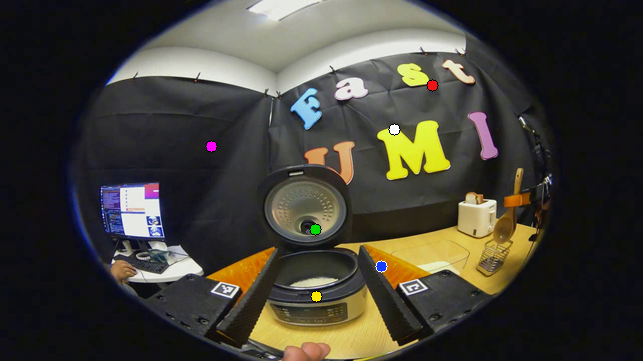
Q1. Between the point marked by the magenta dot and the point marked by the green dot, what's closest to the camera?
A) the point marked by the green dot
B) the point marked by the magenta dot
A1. A

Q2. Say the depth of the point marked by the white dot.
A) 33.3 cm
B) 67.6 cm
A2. B

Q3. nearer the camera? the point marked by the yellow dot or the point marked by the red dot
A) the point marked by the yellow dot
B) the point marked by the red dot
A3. A

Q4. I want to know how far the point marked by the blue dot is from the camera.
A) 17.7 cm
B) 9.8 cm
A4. B

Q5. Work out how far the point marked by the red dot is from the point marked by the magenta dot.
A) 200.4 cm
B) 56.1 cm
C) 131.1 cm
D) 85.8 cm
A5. C

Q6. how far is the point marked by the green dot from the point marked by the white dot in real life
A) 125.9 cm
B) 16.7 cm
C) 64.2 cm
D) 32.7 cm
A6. C

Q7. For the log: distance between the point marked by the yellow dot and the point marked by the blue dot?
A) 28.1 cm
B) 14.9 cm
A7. B

